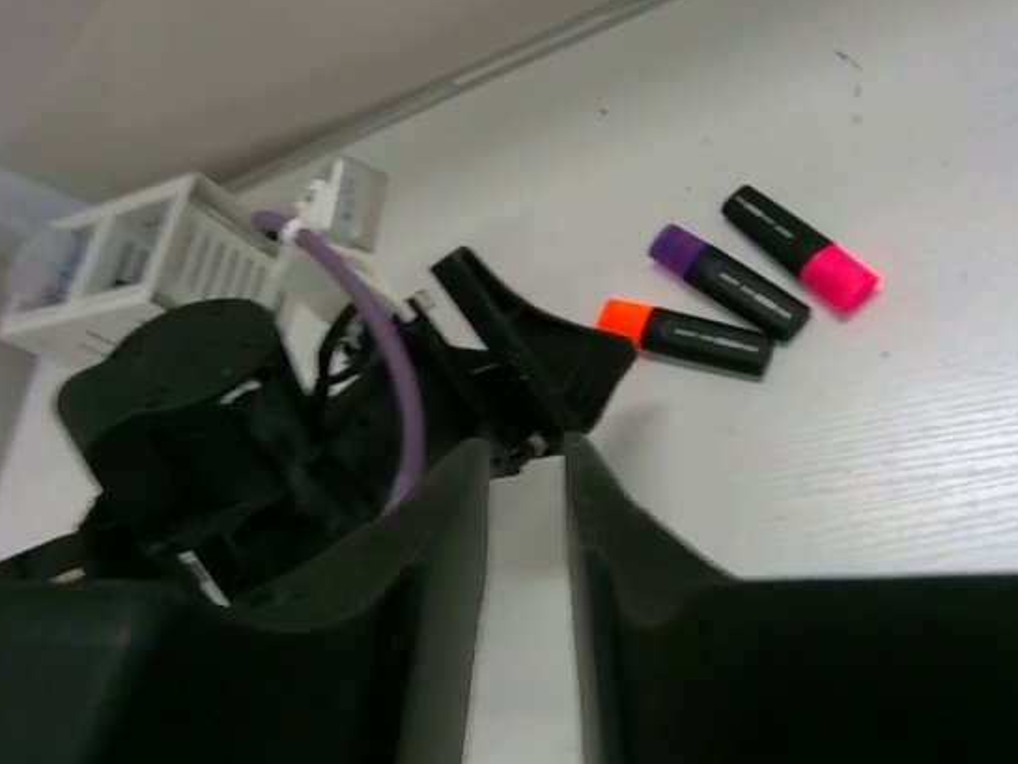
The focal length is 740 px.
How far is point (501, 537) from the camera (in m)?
0.434
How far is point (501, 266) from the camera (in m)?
0.524
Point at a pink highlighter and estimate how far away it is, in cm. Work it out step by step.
Location: (824, 268)
Edge pixels: (784, 266), (813, 229)
Span in pixels = √((813 − 784)² + (266 − 229)²) = 47 px
Real span ≈ 2.5 cm
Depth = focal length × real span / span in pixels = 740 × 2.5 / 47 = 39.4 cm
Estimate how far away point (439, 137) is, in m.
0.620
